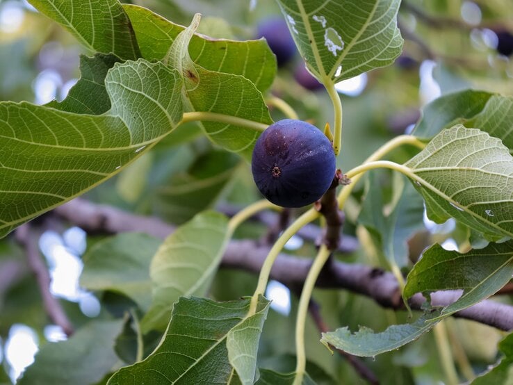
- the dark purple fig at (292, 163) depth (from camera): 40 centimeters
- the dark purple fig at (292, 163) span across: 4 centimeters
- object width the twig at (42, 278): 1 centimeter
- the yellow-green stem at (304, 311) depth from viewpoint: 47 centimeters
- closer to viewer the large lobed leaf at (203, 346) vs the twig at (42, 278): the large lobed leaf
